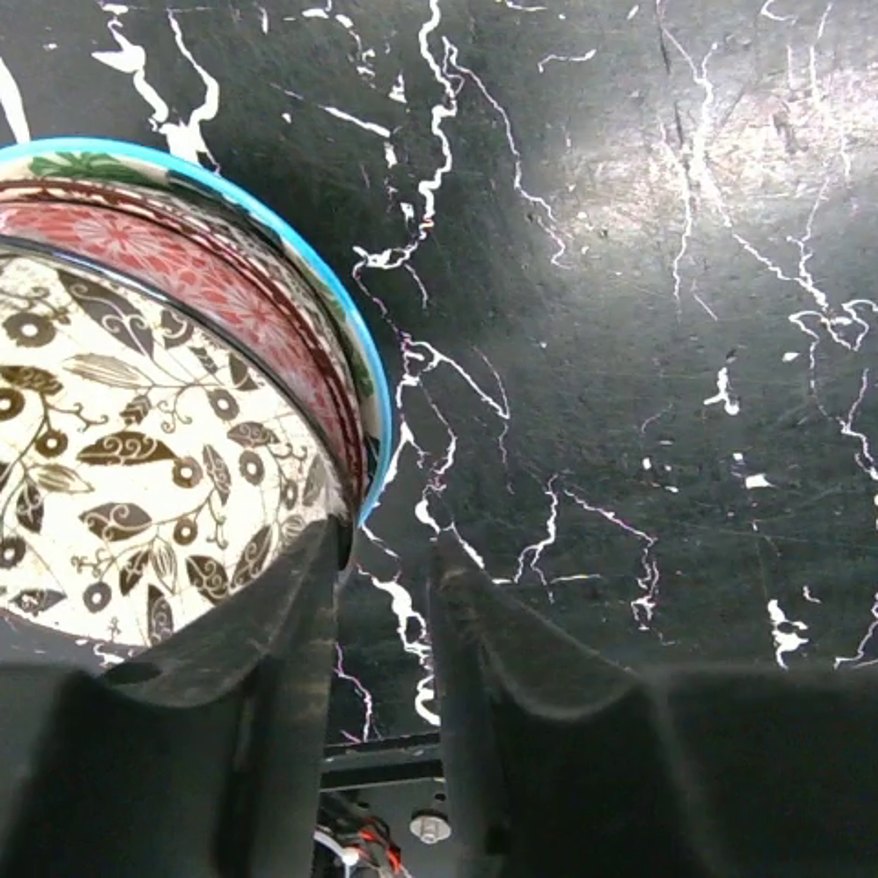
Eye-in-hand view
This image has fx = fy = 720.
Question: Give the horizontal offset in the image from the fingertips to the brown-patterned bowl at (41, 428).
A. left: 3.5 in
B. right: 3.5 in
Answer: A.

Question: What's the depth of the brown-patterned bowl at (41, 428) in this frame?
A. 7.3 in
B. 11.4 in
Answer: A.

